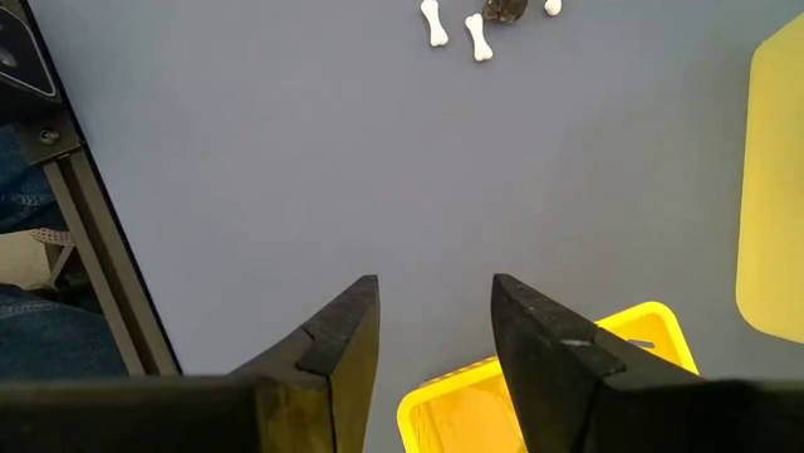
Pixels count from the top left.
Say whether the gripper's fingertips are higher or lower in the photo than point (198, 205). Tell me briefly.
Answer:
In the photo, the gripper's fingertips appear lower than point (198, 205).
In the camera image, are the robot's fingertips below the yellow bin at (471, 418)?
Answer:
No.
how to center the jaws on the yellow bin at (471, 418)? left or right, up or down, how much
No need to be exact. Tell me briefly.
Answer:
1 in to the right and 4 in down should do it.
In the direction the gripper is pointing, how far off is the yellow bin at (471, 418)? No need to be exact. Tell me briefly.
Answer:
Something like 2 in.
